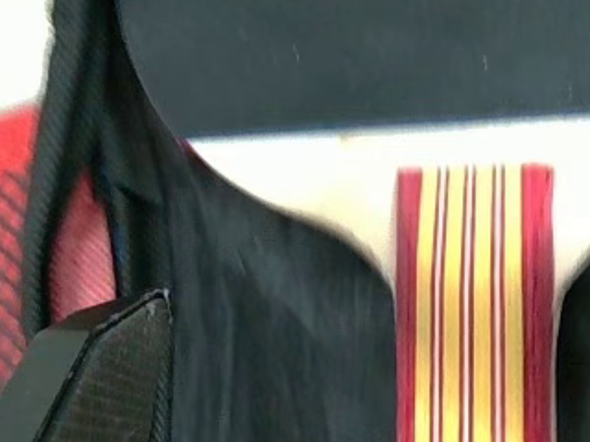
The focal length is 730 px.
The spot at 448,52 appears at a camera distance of 5.5 in.
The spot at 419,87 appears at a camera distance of 5.5 in.
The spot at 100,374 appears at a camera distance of 3.1 in.
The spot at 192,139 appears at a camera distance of 5.9 in.
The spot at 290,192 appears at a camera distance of 5.7 in.
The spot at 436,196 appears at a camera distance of 5.2 in.
